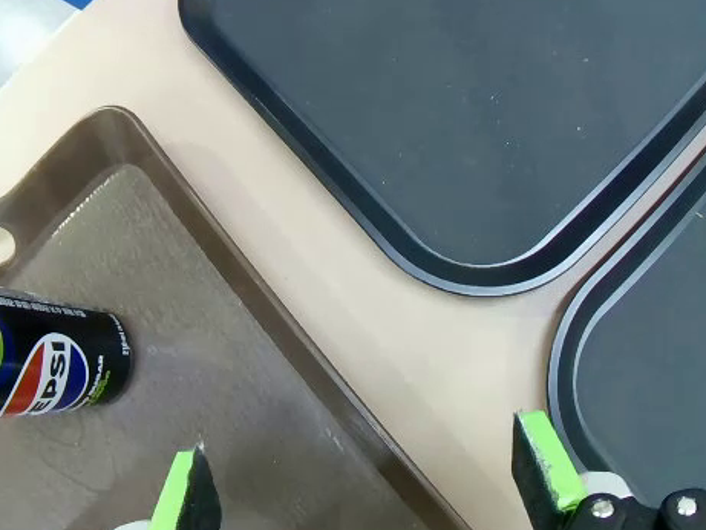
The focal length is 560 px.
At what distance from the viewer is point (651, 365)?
0.740 feet

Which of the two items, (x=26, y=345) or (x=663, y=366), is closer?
(x=26, y=345)

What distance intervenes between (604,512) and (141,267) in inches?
9.20

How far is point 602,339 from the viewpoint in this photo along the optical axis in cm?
23.0

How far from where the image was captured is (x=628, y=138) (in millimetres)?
240

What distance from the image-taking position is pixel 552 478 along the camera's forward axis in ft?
0.340

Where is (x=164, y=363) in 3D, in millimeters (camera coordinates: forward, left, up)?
(253, 90, -47)

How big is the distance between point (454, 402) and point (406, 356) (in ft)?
0.096

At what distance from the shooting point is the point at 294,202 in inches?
10.13

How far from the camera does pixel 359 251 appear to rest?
25.1cm

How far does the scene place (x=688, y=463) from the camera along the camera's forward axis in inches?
8.53

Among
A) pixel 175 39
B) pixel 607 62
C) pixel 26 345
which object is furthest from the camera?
pixel 175 39

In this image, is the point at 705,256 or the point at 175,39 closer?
the point at 705,256

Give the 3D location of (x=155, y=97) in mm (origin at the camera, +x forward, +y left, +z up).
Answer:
(276, 105, 90)

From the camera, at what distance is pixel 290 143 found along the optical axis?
0.256 m

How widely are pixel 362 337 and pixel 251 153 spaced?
103mm

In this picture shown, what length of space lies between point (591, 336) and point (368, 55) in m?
0.169

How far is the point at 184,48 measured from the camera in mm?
278

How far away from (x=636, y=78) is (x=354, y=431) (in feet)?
0.715

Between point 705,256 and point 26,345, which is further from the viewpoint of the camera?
point 705,256

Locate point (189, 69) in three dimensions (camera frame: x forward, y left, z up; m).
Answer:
(0.275, 0.087, 0.104)

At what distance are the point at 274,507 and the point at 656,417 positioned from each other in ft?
0.592

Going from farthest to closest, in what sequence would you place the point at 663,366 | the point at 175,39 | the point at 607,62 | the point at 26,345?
the point at 175,39 → the point at 607,62 → the point at 663,366 → the point at 26,345
